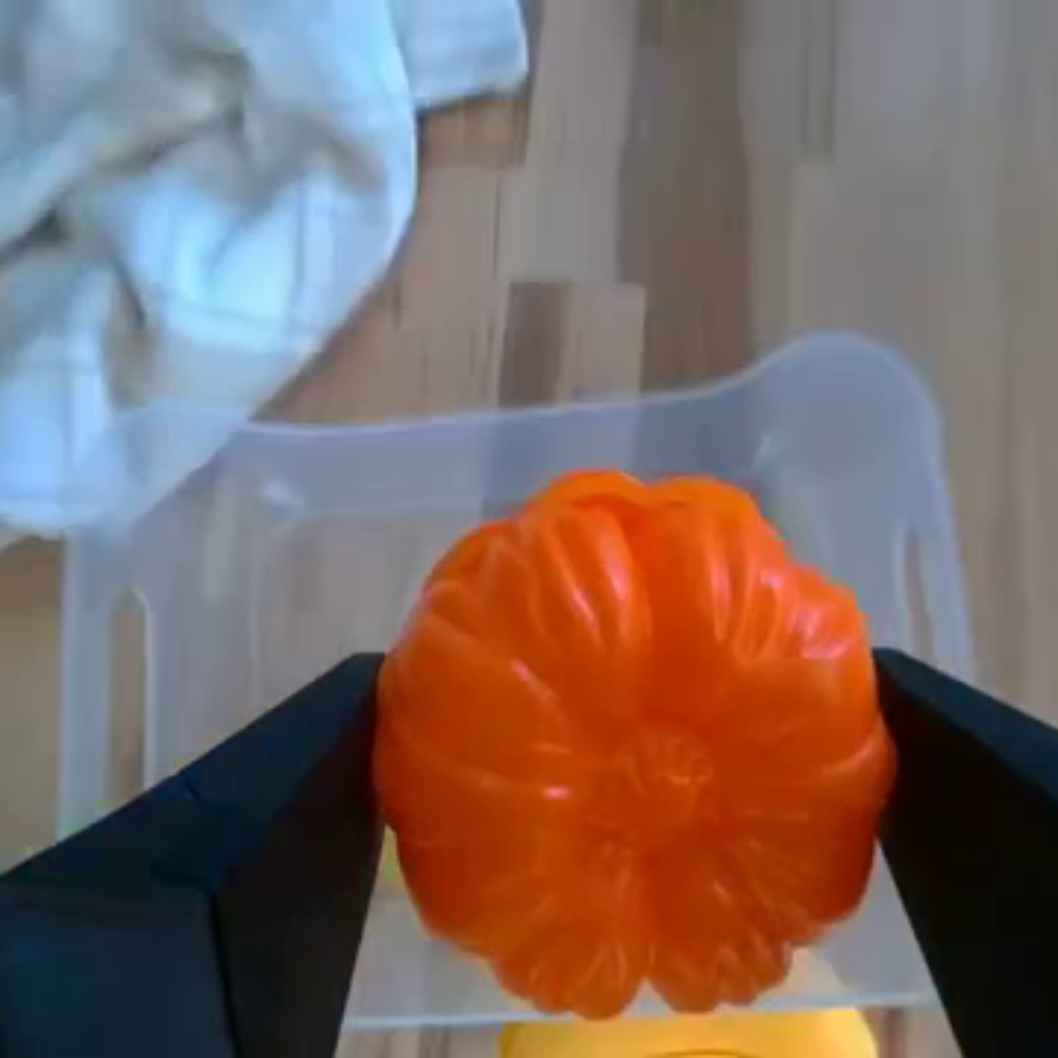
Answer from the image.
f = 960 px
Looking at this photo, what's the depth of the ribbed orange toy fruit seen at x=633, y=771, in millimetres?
87

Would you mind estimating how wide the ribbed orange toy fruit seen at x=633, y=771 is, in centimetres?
4.9

